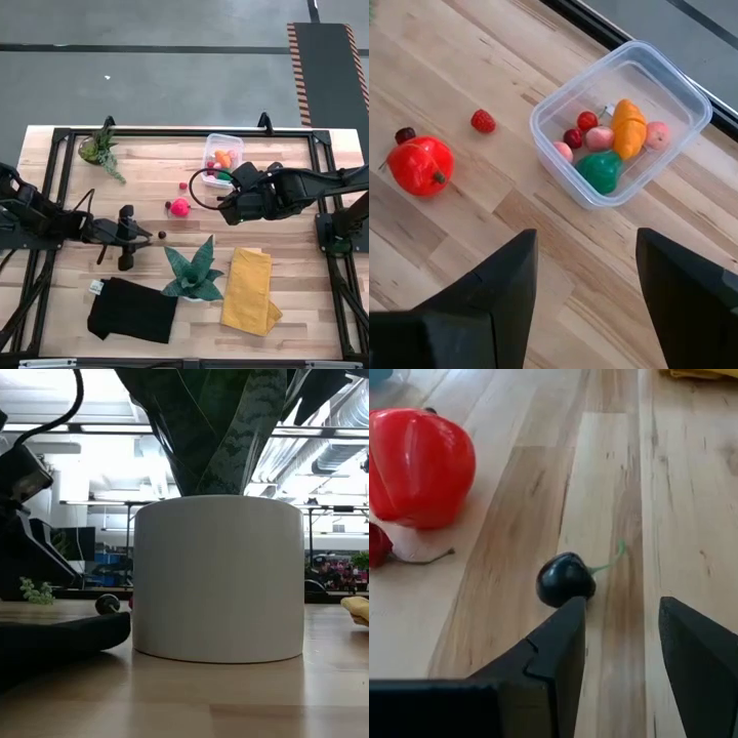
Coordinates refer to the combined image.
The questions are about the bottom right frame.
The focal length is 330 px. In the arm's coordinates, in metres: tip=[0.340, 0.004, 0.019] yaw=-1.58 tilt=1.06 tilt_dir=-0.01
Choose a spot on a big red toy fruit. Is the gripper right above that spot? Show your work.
Big red toy fruit: at (411, 465)
Spot straight below the gripper: (623, 658)
Error right in the picture ~ -0.096 m
Error up in the picture ~ 0.073 m
Picture right, in the arm's axes = (cos(yaw), sin(yaw)) = (cos(-1.58), sin(-1.58)) = (-0.009, -1.000)
Picture up, in the arm's axes = (-sin(yaw), cos(yaw)) = (1.000, -0.009)
Move = error right * picture right + error up * picture up = -0.096 * (-0.009, -1.000) + 0.073 * (1.000, -0.009) = (0.074, 0.095) m
Target = tip + move = (0.340, 0.004) + (0.074, 0.095) = (0.414, 0.099) m
Distance to move = sqrt(0.074**2 + 0.095**2) = 0.120 m
Lined up (within 0.02 m)? 0.120 >= 0.02, so no
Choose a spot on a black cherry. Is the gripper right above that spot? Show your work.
Black cherry: at (566, 578)
Spot straight below the gripper: (623, 658)
Error right in the picture ~ -0.023 m
Error up in the picture ~ 0.026 m
Picture right, in the arm's axes = (cos(yaw), sin(yaw)) = (cos(-1.58), sin(-1.58)) = (-0.009, -1.000)
Picture up, in the arm's axes = (-sin(yaw), cos(yaw)) = (1.000, -0.009)
Move = error right * picture right + error up * picture up = -0.023 * (-0.009, -1.000) + 0.026 * (1.000, -0.009) = (0.026, 0.023) m
Target = tip + move = (0.340, 0.004) + (0.026, 0.023) = (0.366, 0.027) m
Distance to move = sqrt(0.026**2 + 0.023**2) = 0.035 m
Lined up (within 0.02 m)? 0.035 >= 0.02, so no
